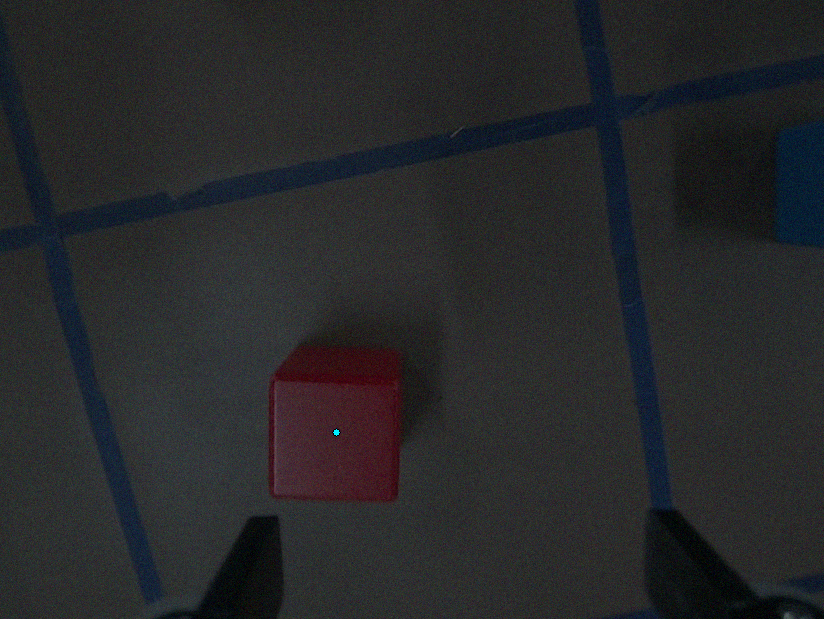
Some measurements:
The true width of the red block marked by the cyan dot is 5.0 cm.
